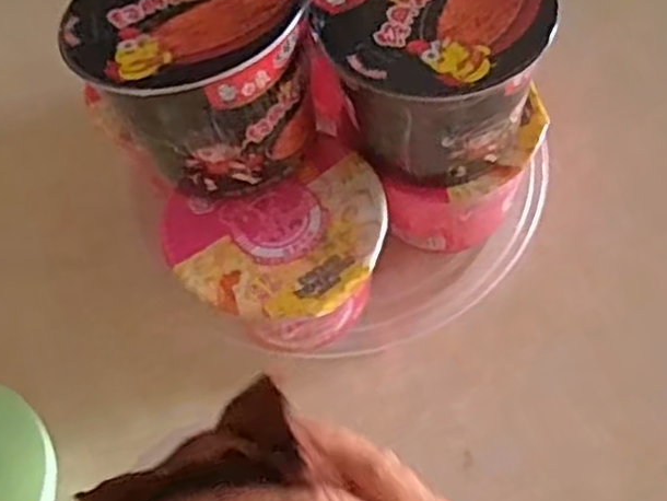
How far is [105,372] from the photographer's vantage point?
42.9 cm

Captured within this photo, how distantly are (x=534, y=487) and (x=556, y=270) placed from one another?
4.57 inches

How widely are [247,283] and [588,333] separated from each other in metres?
0.179

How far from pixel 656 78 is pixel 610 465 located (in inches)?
9.79

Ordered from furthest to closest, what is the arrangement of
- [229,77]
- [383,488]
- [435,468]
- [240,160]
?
[435,468] > [240,160] > [229,77] > [383,488]

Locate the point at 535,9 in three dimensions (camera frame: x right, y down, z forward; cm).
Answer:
(8.1, -9.7, 32.1)

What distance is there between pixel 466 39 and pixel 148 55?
123 millimetres

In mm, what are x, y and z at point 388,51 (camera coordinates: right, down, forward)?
(22, -78, 321)

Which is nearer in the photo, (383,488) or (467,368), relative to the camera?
(383,488)

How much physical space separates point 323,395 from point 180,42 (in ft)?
0.594

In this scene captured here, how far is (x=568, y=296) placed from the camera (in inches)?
16.42

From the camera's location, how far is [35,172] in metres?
0.495

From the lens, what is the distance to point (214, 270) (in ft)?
1.166

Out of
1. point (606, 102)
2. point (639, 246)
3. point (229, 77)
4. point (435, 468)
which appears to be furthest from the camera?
point (606, 102)

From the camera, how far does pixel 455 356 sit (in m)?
0.405

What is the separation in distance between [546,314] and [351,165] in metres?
0.131

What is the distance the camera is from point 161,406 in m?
0.415

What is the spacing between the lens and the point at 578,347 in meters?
0.402

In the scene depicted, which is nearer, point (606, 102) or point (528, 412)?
point (528, 412)

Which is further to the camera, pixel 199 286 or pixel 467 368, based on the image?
pixel 467 368

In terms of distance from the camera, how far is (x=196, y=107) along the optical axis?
0.318 m

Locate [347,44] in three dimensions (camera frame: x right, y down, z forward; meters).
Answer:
(0.006, -0.082, 0.324)

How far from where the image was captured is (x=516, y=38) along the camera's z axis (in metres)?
0.315
